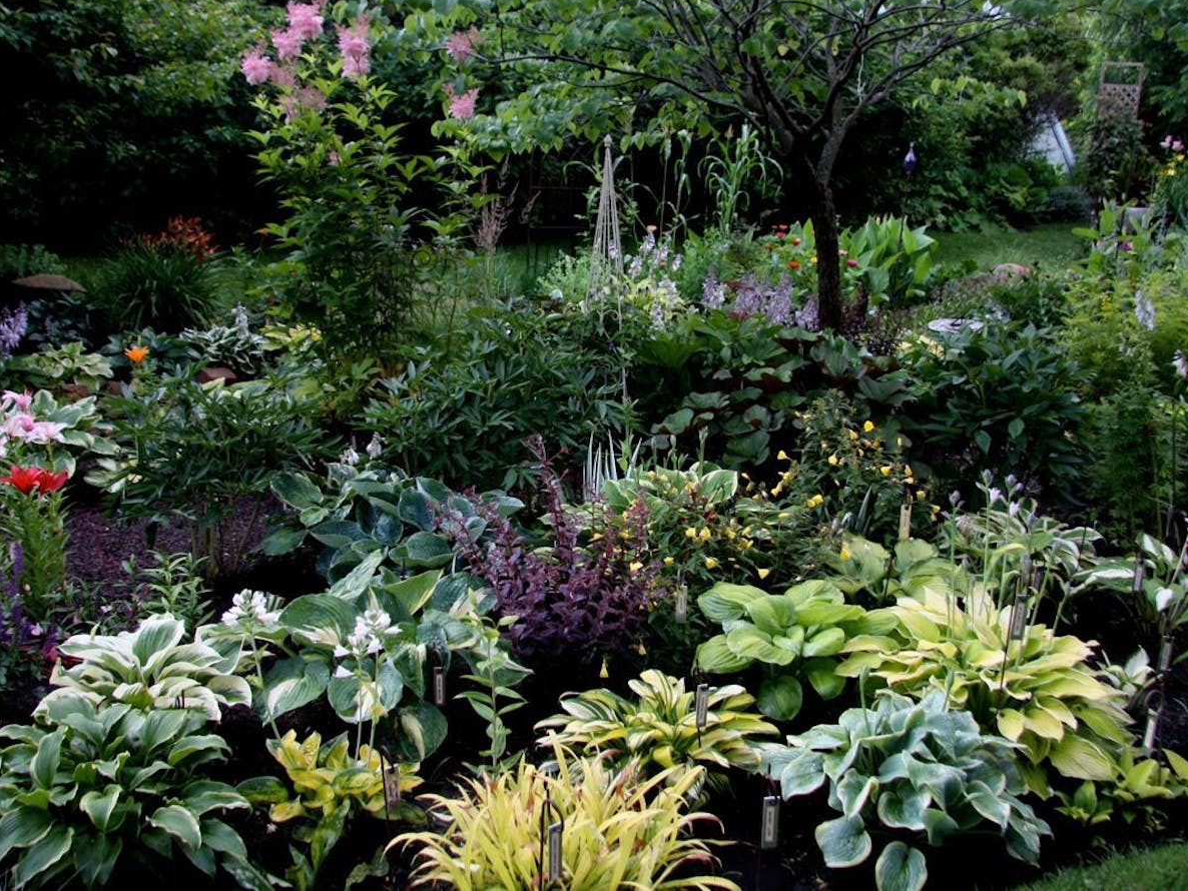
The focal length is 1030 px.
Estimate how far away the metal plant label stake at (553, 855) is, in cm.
185.6
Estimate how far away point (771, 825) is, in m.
2.113
